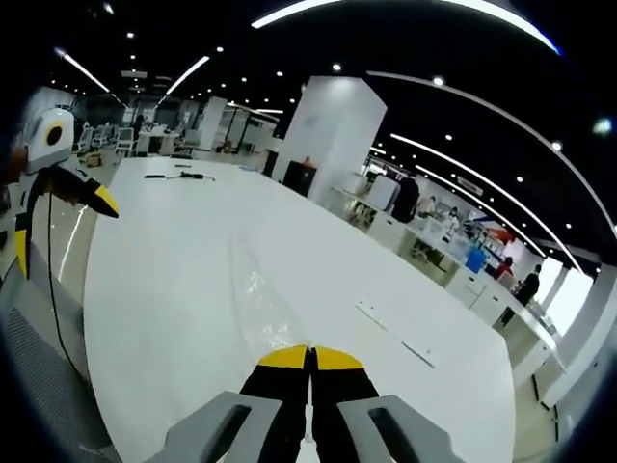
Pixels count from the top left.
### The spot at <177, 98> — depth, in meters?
4.187 m.

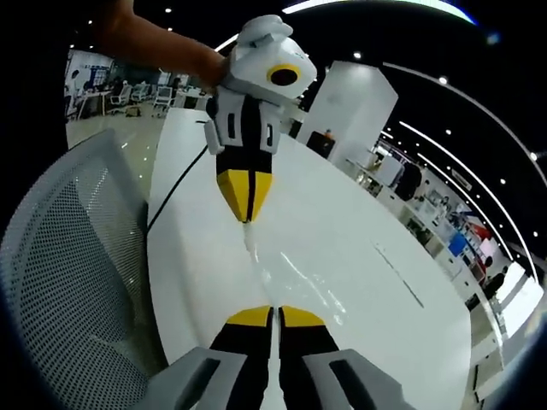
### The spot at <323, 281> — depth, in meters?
0.312 m.

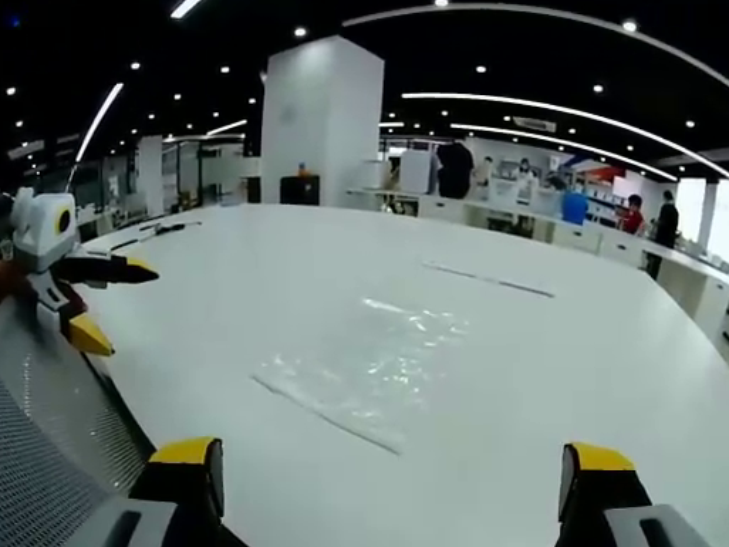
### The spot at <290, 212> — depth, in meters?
1.374 m.

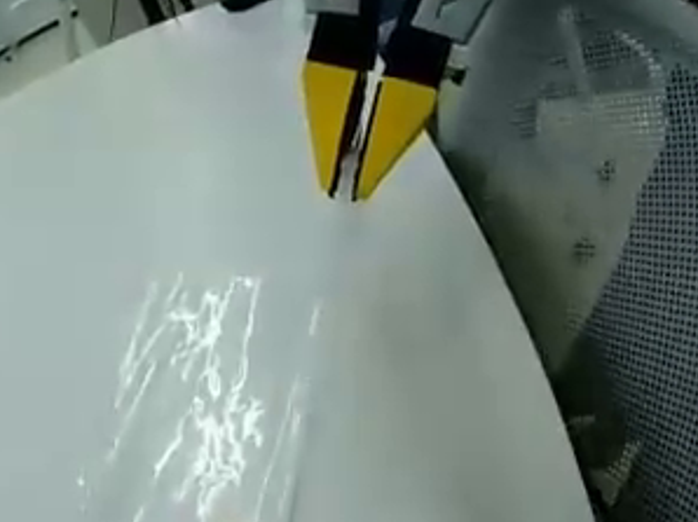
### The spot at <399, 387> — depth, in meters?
0.254 m.

